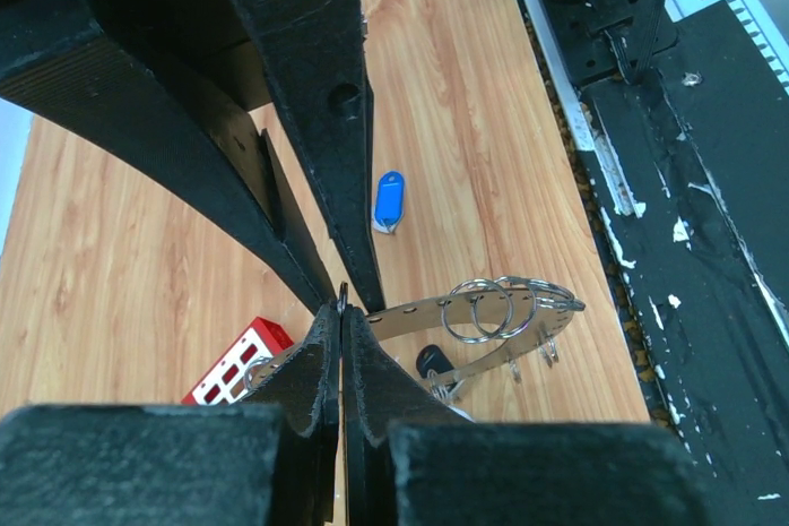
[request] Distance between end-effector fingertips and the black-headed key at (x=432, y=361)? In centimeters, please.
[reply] ~20.6 centimeters.
